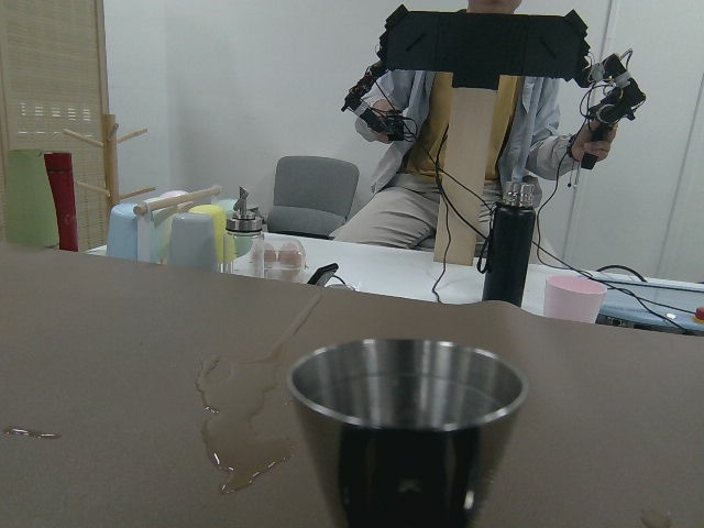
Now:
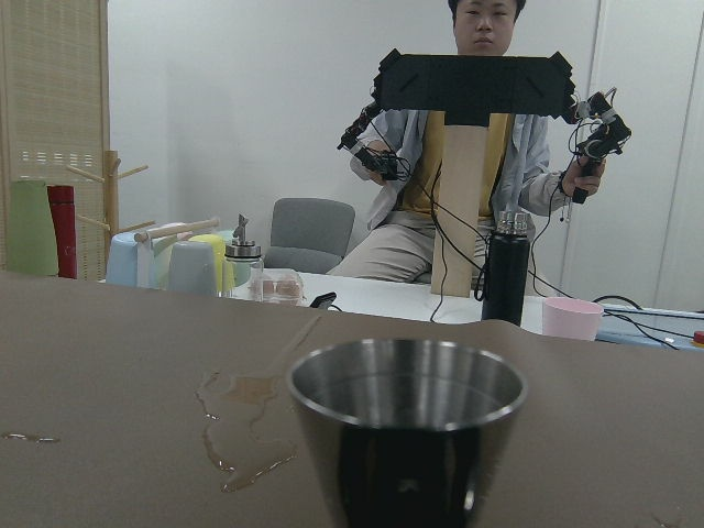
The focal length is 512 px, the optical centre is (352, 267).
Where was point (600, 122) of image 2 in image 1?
[613, 85]
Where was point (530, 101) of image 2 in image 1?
[542, 64]
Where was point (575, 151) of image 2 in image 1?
[587, 114]
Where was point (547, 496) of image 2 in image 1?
[540, 500]
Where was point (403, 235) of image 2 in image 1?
[407, 199]
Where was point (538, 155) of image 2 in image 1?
[548, 117]
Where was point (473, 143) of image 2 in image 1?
[481, 107]
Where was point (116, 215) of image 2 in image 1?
[115, 180]
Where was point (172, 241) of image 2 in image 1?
[172, 212]
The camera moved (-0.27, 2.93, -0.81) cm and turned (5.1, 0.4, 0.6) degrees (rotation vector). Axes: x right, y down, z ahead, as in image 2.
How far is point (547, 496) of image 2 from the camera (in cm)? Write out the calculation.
Same point in image 1: (540, 500)
Lens distortion: small
With the camera's turn undone = (540, 500) rotated by (-5.1, -0.4, -0.6) degrees = (547, 555)
Disparity in y = 555 − 496 = 59 px
Pixels from centre = 555 − 267 = 288 px
Depth = (focal length × move down − pixels from centre × move ahead) / disparity = (512 × 2.93 − 288 × (-0.81)) / 59 = (1500.16 − (-233.28)) / 59 = 1733.44 / 59 = 29.4 cm
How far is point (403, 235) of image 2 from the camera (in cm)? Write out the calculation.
Same point in image 1: (407, 199)
Lens distortion: small
With the camera's turn undone = (407, 199) rotated by (-5.1, -0.4, -0.6) degrees = (402, 244)
Disparity in y = 244 − 235 = 9 px, too small to triangulate
Estimated depth ≈ 156.2 cm
